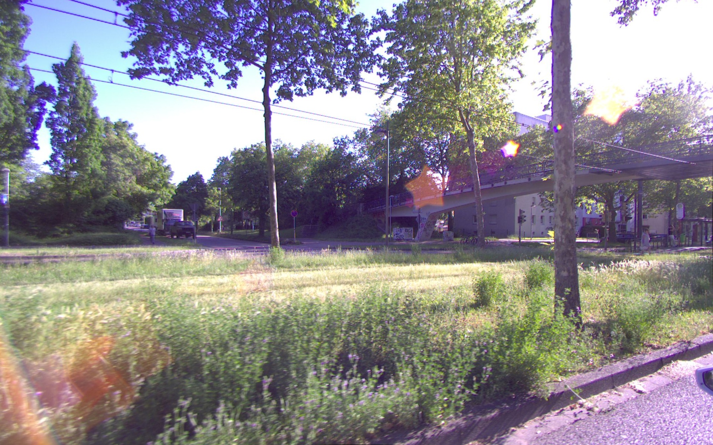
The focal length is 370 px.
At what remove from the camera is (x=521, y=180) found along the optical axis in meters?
30.3

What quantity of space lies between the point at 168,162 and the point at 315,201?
63.0 ft

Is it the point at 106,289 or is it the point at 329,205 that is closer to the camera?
the point at 106,289

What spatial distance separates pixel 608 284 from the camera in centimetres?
878

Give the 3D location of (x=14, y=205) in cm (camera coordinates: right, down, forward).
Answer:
(-2466, -135, 2618)

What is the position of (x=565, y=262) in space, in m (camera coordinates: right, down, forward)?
(2.75, 0.48, 4.88)

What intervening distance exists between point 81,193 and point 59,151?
130 inches

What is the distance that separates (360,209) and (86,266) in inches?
1403

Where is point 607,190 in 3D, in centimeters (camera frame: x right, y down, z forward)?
(3019, -404, 4443)

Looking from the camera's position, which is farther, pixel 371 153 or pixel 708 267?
pixel 371 153

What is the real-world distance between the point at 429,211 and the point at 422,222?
57.3 inches

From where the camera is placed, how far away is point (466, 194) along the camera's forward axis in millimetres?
35189

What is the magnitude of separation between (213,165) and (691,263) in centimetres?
7903

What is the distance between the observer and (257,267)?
11260 mm

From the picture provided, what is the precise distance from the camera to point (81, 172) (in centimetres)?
2696

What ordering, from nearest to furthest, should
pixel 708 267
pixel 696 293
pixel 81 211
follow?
pixel 696 293 → pixel 708 267 → pixel 81 211

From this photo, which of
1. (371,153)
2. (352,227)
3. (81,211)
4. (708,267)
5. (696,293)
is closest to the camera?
(696,293)

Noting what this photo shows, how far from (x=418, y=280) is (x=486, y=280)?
263 centimetres

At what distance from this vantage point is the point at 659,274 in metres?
10.0

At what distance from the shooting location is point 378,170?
4357 centimetres

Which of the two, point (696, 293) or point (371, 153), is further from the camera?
point (371, 153)

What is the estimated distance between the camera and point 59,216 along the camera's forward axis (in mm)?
28538

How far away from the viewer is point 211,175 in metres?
78.8
